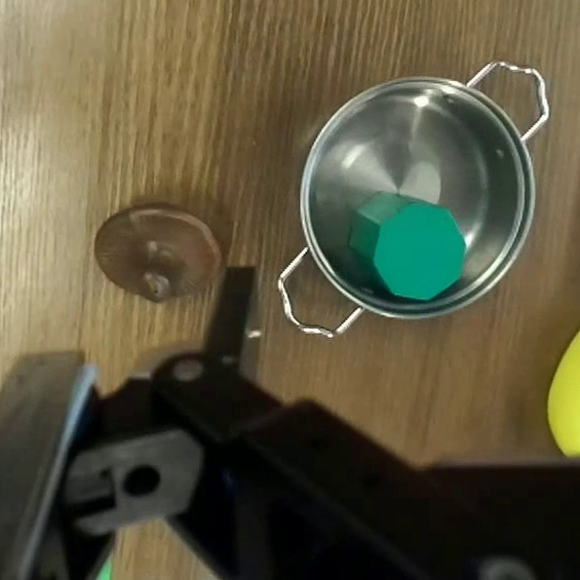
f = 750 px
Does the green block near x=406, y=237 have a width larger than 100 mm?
no
